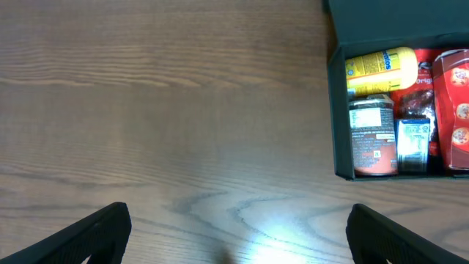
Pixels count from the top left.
alignment move for the Hello Panda box at <451, 61>, in millimeters?

right 265 millimeters; up 22 millimeters

alignment move for the lid at <368, 19>, in millimeters?

right 182 millimeters; up 68 millimeters

depth from camera for the lid at <368, 19>
Give it in millimeters.

322 millimeters

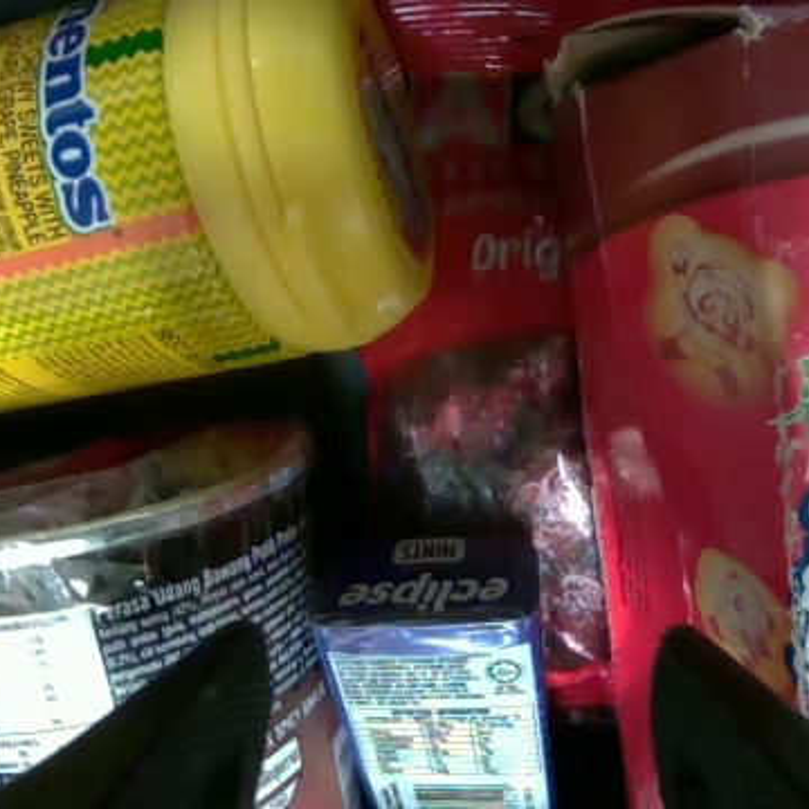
alignment move for the container at <52, 574>, in millimeters?

left 54 millimeters; up 7 millimeters

depth from camera for the container at <52, 574>
Give it in millimeters.

100 millimeters

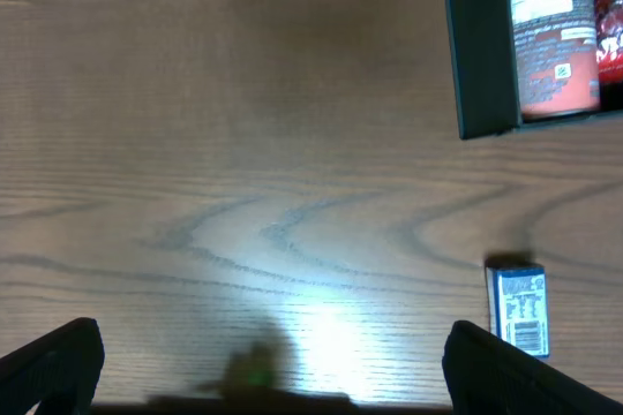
alignment move for the can at <555, 32>, in millimeters?

right 185 millimeters; up 68 millimeters

depth from camera for the can at <555, 32>
Give it in millimeters.

239 millimeters

